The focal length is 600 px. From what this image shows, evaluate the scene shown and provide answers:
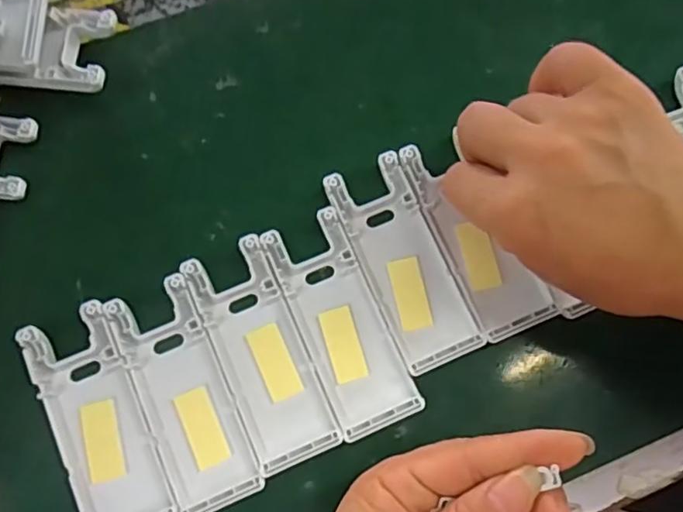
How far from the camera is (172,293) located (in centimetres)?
28.8

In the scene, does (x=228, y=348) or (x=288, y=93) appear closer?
(x=228, y=348)

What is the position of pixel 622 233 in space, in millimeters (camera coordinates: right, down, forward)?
(100, -8, 206)

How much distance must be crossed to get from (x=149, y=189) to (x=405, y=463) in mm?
187

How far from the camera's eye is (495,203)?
0.224m

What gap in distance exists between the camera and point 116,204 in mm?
313

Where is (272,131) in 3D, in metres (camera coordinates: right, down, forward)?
(-0.034, -0.063, 0.320)

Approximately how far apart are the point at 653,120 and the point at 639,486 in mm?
163

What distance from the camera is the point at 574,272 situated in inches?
8.57

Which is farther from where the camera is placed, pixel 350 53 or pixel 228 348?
pixel 350 53

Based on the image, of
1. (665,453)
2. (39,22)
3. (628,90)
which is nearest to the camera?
(628,90)

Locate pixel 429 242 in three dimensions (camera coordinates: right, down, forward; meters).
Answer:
(0.044, -0.006, 0.295)

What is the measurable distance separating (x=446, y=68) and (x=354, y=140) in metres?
0.065

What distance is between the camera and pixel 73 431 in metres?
0.281

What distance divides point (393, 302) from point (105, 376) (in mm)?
139

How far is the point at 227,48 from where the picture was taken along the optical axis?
335mm

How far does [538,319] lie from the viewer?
27.5cm

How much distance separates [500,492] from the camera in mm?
209

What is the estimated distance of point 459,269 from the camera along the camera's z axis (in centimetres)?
29.0

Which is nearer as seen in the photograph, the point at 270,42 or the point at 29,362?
the point at 29,362

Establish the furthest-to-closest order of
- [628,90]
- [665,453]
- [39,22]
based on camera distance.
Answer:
1. [39,22]
2. [665,453]
3. [628,90]

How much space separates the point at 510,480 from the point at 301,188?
0.173 metres

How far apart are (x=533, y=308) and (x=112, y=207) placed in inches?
8.33
